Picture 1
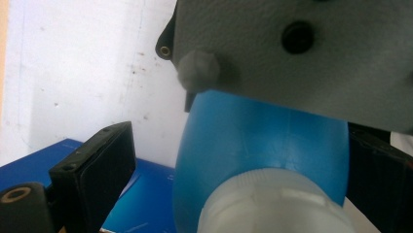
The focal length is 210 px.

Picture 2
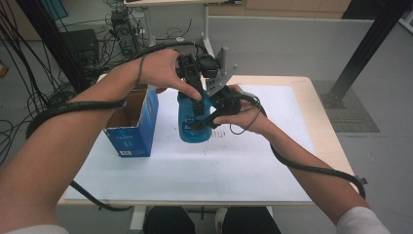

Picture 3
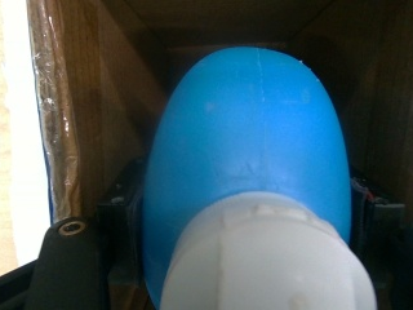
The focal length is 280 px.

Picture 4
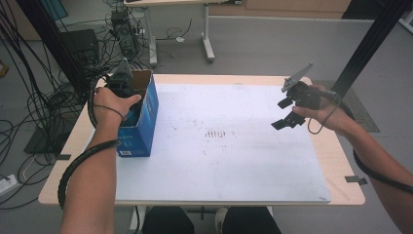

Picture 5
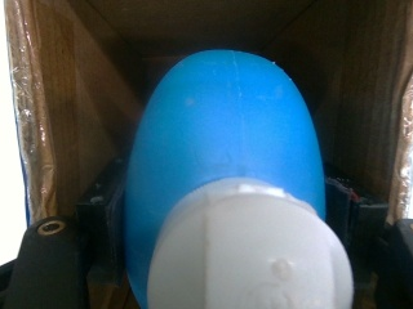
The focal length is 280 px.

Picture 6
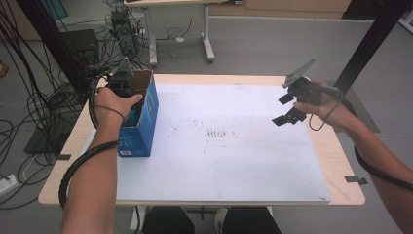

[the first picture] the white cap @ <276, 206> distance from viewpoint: 5 cm
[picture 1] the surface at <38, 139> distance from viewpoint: 38 cm
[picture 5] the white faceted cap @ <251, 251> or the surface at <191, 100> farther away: the surface at <191, 100>
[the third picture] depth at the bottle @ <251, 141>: 7 cm
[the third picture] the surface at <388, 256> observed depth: 7 cm
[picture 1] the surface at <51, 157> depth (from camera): 31 cm
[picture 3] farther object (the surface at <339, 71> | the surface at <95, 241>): the surface at <339, 71>
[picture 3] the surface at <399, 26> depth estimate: 8 cm
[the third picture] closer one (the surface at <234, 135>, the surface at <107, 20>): the surface at <234, 135>
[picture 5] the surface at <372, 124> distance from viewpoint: 8 cm
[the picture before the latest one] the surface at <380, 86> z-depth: 8 cm
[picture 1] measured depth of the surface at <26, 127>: 37 cm
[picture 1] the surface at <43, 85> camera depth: 35 cm
